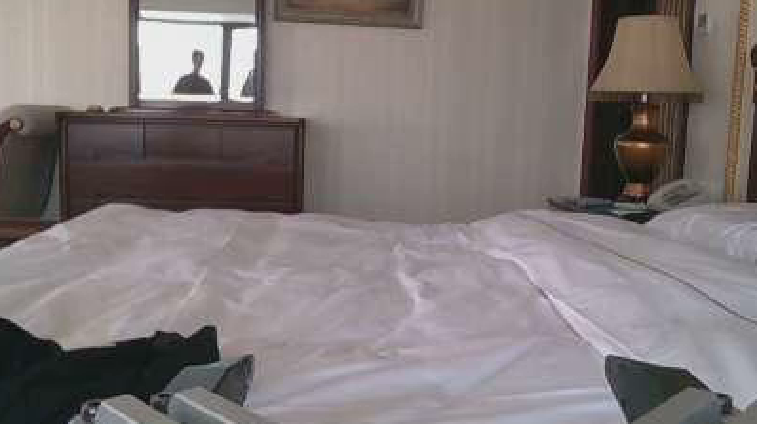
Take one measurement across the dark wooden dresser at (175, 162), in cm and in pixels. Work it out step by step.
True size ≈ 106.5 cm
Edges: (62, 165), (303, 159)
Size in the image = sqrt((303 - 62)^2 + (165 - 159)^2) = 241 px
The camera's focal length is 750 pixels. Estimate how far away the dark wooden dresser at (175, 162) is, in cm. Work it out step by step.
Depth = focal length * true size / size in the image = 750 * 106.5 / 241 = 331.4 cm
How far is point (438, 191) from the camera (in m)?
3.915
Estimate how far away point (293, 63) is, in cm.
376.2
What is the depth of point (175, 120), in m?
3.313
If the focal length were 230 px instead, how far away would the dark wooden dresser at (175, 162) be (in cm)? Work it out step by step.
Depth = focal length * true size / size in the image = 230 * 106.5 / 241 = 101.6 cm
